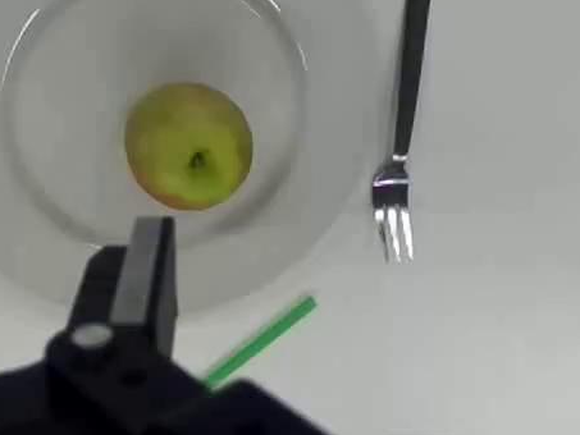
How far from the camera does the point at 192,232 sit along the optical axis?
1.804 feet

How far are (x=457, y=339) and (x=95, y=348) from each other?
55.8cm

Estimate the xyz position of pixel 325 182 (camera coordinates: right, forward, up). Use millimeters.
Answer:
(21, 559, 21)

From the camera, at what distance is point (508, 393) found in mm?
689

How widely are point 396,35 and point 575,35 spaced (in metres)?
0.12

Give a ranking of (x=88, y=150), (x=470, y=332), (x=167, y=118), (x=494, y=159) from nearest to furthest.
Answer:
(x=167, y=118) < (x=88, y=150) < (x=494, y=159) < (x=470, y=332)

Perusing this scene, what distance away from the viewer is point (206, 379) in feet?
2.00

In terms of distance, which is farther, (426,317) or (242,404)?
(426,317)

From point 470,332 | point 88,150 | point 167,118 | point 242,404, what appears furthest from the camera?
point 470,332

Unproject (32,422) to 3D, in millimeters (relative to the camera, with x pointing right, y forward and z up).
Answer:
(-31, 113, -24)

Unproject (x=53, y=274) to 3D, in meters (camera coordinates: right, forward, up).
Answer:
(-0.134, 0.528, -0.032)

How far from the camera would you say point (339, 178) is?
560mm

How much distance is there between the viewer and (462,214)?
609mm

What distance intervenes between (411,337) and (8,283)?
26.7cm

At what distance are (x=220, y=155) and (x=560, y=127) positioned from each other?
0.25 meters

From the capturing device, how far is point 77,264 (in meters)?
0.53

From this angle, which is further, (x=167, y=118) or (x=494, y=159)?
(x=494, y=159)

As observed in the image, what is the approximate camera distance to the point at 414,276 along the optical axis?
61.9cm

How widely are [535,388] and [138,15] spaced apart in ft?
1.31

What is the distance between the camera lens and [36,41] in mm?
479

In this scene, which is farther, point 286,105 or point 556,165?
point 556,165

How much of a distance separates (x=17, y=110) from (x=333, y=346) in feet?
0.85

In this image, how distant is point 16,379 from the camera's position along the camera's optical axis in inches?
4.65
